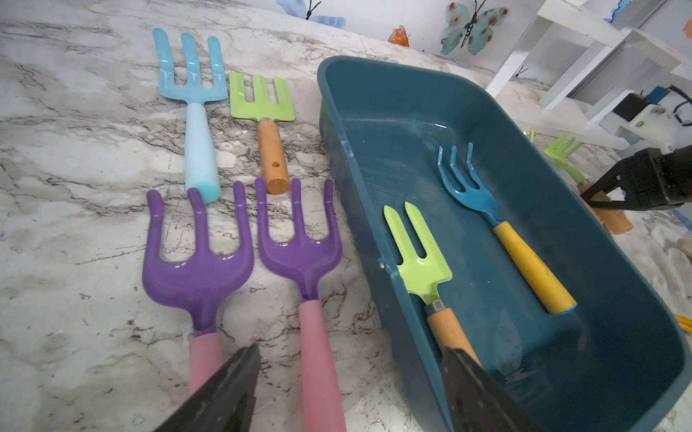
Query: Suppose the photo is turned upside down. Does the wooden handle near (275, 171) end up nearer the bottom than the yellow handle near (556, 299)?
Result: Yes
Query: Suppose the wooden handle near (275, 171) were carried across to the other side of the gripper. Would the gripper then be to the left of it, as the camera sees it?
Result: Yes
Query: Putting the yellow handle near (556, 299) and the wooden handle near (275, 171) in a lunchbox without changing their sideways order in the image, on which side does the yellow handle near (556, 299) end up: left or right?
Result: Right
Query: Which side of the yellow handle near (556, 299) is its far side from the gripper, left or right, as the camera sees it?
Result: Right
